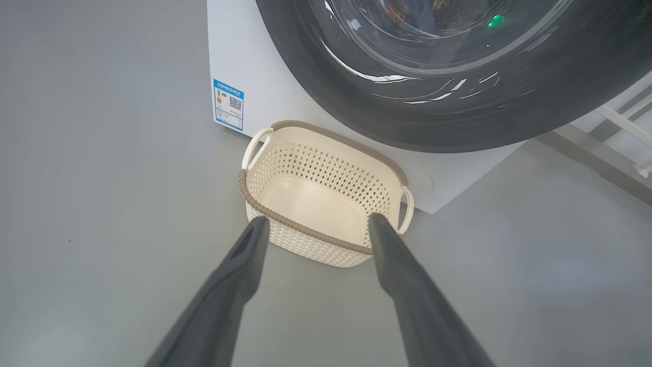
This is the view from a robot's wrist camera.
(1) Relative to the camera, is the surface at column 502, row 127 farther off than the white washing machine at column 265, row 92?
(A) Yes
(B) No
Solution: (B) No
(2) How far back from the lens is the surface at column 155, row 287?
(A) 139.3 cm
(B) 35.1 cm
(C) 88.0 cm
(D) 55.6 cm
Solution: (B) 35.1 cm
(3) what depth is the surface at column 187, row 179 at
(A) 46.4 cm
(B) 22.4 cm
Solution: (A) 46.4 cm
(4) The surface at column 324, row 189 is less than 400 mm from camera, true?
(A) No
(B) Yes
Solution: (A) No
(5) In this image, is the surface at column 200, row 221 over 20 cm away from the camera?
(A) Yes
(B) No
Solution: (A) Yes
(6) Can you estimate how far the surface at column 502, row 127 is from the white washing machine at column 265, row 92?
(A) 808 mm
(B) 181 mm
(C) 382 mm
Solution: (C) 382 mm
